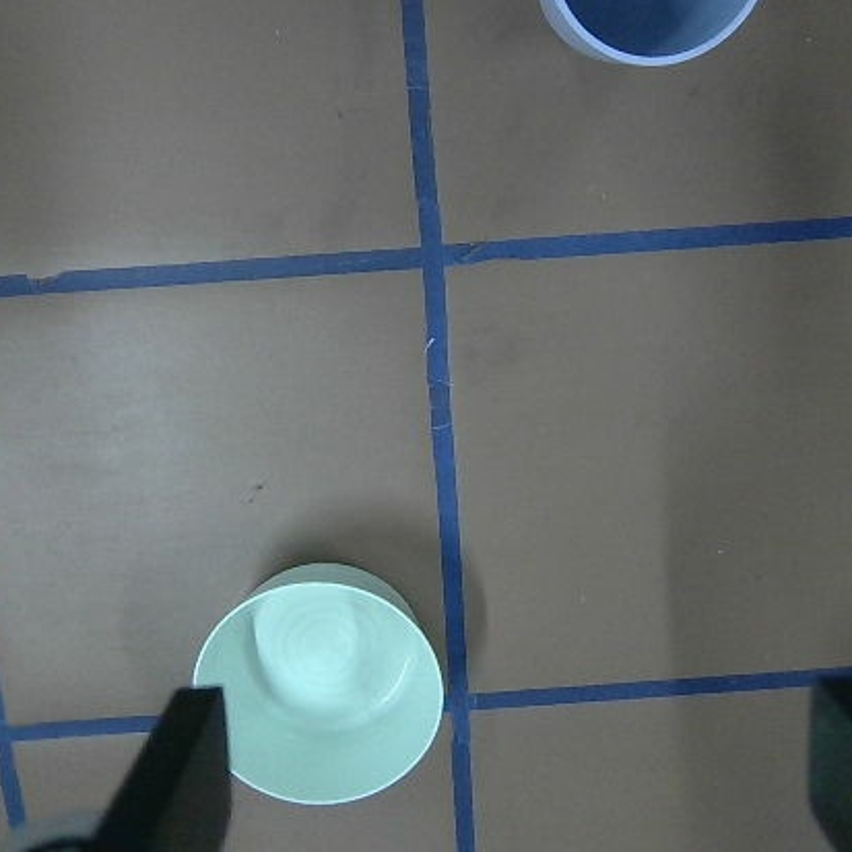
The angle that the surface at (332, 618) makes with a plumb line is 88 degrees.
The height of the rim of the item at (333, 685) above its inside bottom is 4.3 cm.
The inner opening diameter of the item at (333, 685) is 11.2 cm.
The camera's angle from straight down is 18 degrees.
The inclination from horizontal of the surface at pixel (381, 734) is 74 degrees.
